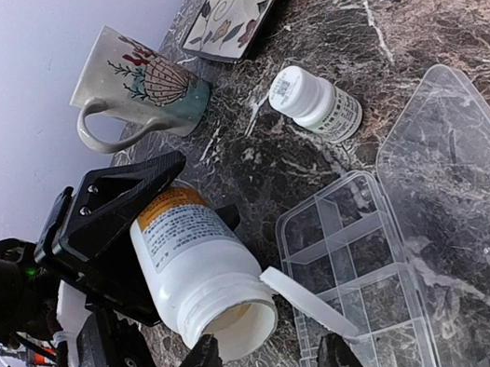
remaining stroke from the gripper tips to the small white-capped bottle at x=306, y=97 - 9.5 cm
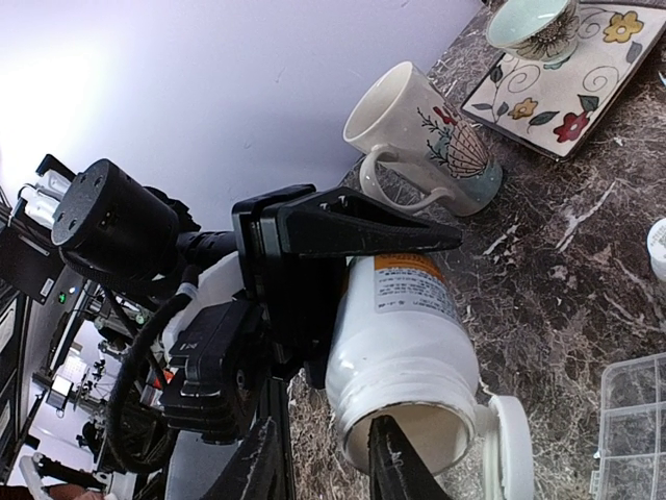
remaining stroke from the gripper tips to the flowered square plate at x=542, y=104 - 26.1 cm
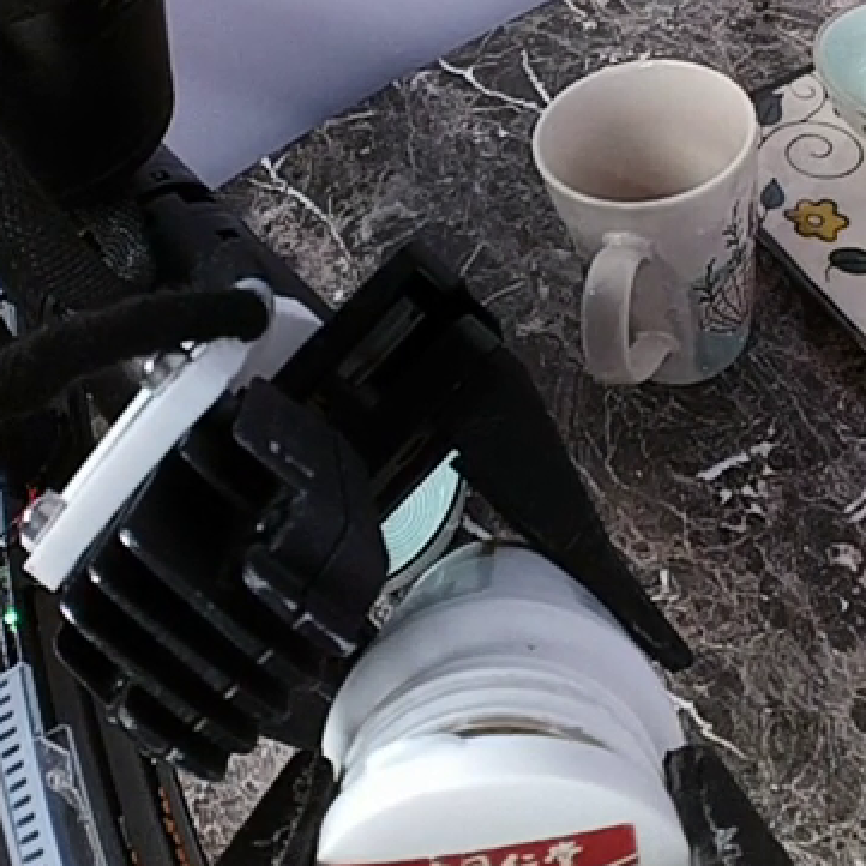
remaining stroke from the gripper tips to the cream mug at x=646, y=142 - 30.4 cm
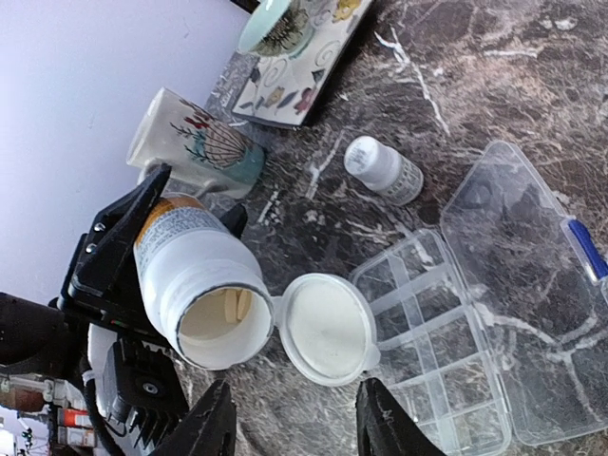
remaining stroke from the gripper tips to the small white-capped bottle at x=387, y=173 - 11.6 cm
